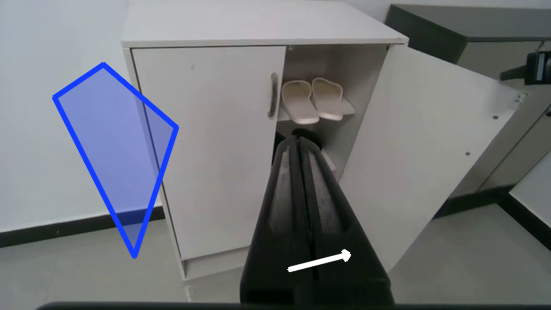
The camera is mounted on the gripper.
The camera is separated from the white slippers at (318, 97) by 724 millimeters.
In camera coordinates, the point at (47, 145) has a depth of 767 millimeters.
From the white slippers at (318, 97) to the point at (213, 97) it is 320 millimeters.
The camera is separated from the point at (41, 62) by 638 millimeters.
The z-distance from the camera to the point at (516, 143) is 1021 millimeters.
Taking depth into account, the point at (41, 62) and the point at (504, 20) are 1200 millimeters apart.
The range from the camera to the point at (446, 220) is 1232 millimeters.
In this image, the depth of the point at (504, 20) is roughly 785 millimeters.
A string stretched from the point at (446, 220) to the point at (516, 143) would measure 410 millimeters.
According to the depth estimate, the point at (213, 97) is 497 millimeters from the camera.
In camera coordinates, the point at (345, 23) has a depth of 578 millimeters.
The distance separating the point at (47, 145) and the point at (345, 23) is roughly 829 millimeters.
